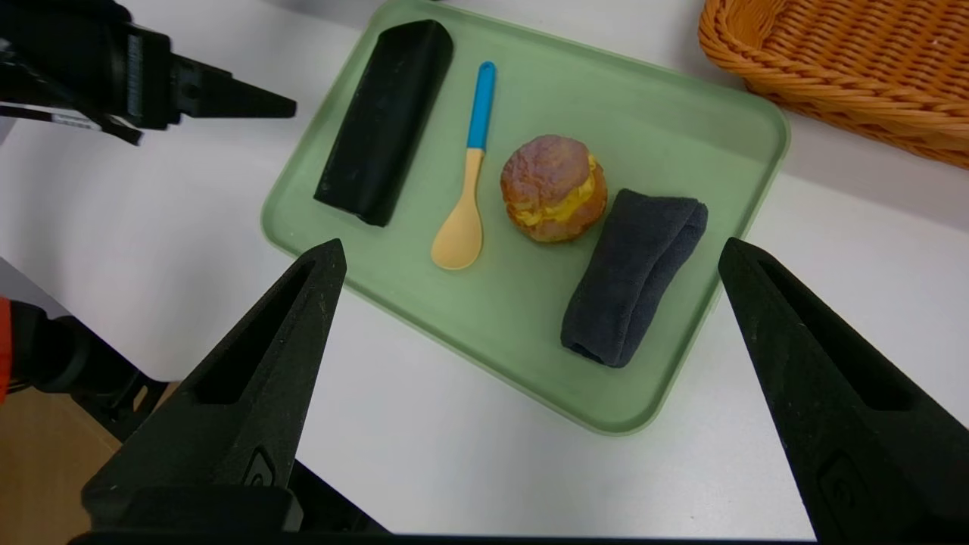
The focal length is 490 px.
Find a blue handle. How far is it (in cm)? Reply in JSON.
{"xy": [486, 73], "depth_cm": 41.4}
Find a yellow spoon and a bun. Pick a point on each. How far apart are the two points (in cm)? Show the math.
Yellow spoon: pixel (456, 248), depth: about 40.0 cm
Bun: pixel (553, 176), depth: about 33.5 cm
Offset in the image plane: about 8.4 cm
Depth offset = 40.0 - 33.5 = 6.5 cm
Total distance = sqrt(offset in the image plane^2 + depth offset^2) = sqrt(8.4^2 + 6.5^2) = 10.6 cm
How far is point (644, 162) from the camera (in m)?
0.378
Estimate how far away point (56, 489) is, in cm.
138.5
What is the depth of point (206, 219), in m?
0.487
